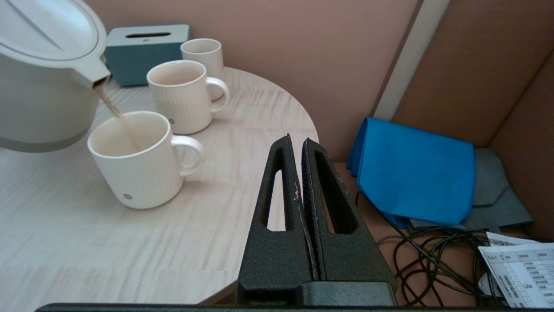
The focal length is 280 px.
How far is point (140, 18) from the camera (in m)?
0.639
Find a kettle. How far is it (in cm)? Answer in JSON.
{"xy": [53, 31], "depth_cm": 28.2}
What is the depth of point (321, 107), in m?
0.820
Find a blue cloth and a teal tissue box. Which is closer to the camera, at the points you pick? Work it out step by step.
Blue cloth: at (410, 164), depth ≈ 69.9 cm
Teal tissue box: at (143, 47), depth ≈ 55.3 cm
Depths: 55.3 < 69.9
Closer: teal tissue box
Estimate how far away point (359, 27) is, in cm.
66.0
